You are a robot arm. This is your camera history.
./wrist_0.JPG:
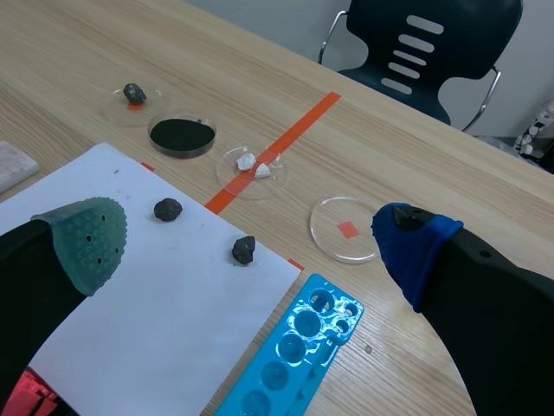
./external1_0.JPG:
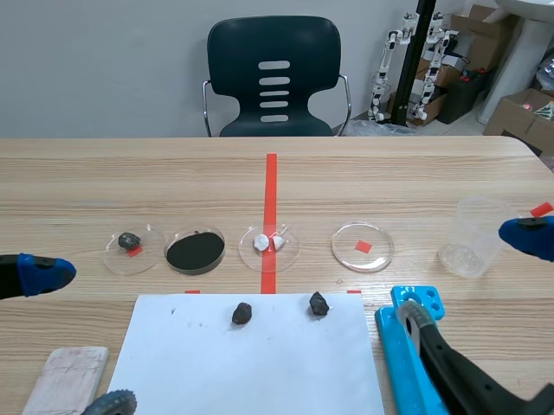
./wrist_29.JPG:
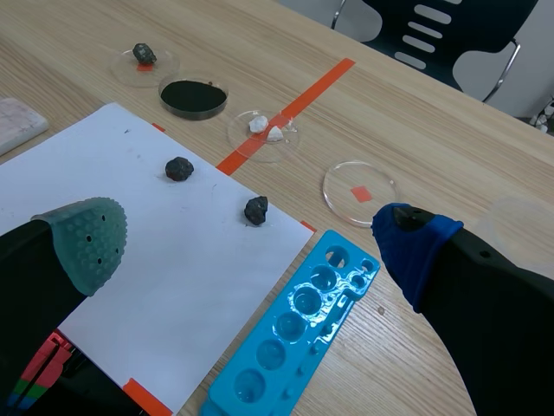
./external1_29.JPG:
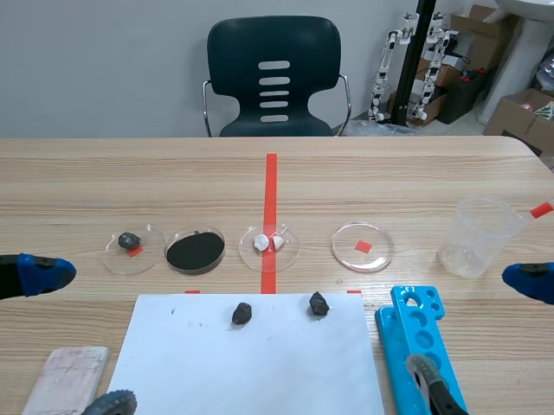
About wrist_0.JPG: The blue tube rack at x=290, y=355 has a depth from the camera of 24.1 centimetres.
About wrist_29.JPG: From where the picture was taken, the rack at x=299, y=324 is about 23.1 centimetres away.
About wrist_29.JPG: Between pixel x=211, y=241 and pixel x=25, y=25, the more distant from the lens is pixel x=25, y=25.
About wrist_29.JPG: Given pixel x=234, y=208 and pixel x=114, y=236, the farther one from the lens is pixel x=234, y=208.
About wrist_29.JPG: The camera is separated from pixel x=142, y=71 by 46.1 centimetres.
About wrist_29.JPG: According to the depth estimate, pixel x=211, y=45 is 52.3 centimetres from the camera.
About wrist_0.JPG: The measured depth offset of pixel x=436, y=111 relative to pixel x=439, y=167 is 60.3 centimetres.
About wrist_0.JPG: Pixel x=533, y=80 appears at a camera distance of 148.4 centimetres.
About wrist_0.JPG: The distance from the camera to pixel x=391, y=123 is 54.9 centimetres.
